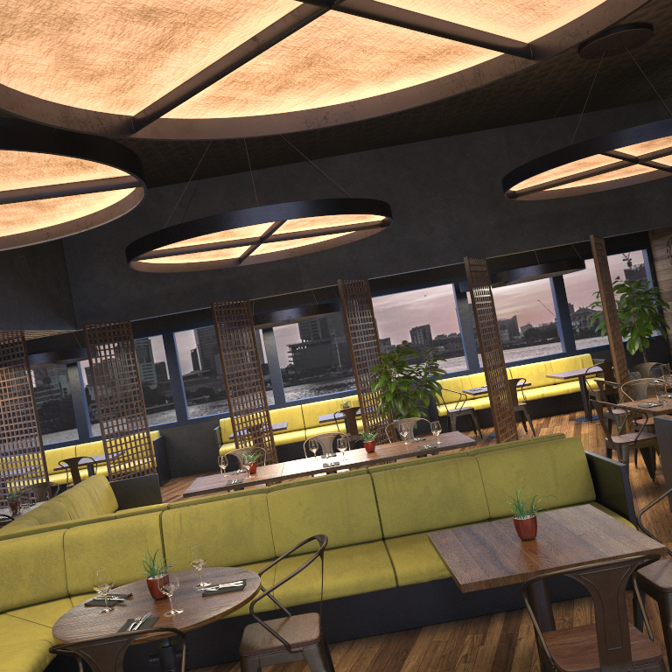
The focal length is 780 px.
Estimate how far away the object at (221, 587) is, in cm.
381.9
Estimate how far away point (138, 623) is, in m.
3.47
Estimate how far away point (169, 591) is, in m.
3.53
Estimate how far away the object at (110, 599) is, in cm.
396.5
